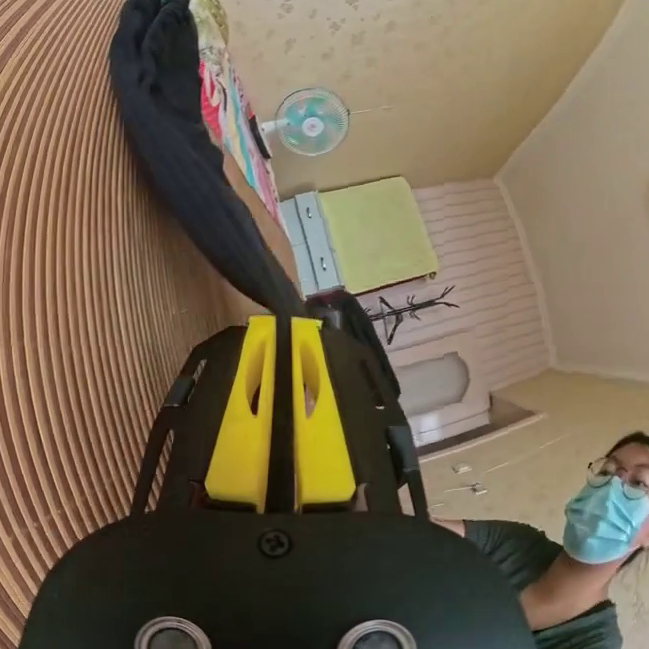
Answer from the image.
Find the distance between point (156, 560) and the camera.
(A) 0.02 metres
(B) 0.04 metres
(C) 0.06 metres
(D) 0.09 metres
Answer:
(B) 0.04 metres
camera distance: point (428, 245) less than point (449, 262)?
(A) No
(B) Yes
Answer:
(B) Yes
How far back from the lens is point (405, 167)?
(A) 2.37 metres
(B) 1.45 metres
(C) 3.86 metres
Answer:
(A) 2.37 metres
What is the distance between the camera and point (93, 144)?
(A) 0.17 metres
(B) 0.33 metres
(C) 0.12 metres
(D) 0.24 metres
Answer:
(A) 0.17 metres
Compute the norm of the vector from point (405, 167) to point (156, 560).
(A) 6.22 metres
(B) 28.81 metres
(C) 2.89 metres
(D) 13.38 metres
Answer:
(C) 2.89 metres
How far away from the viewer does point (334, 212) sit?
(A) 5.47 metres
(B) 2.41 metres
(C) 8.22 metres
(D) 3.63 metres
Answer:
(B) 2.41 metres
